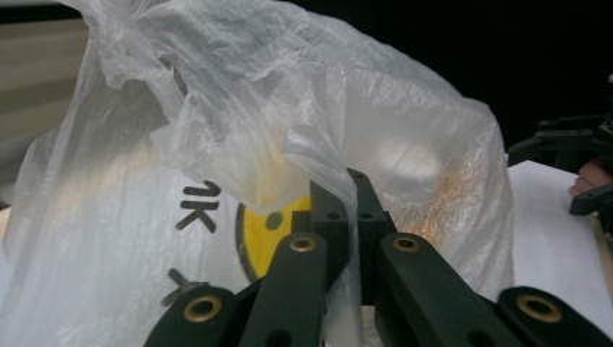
Operator: what depth is the spot at pixel (537, 239) at
Robot: Approx. 36.3 centimeters.
Operator: Work out how far the spot at pixel (573, 227) is from the camera's viewpoint.
Robot: Approx. 38.9 centimeters.
Operator: the depth at the spot at pixel (516, 221)?
Robot: Approx. 38.5 centimeters.
Operator: Which is further off, the spot at pixel (592, 289) or the spot at pixel (456, 327)?
Robot: The spot at pixel (592, 289).
Operator: Distance from camera to the spot at pixel (579, 259): does it exceed 80 centimeters? Reply YES or NO.
Robot: NO.
Operator: How far from the camera would you say the spot at pixel (532, 174) is?
Robot: Approx. 48.8 centimeters.
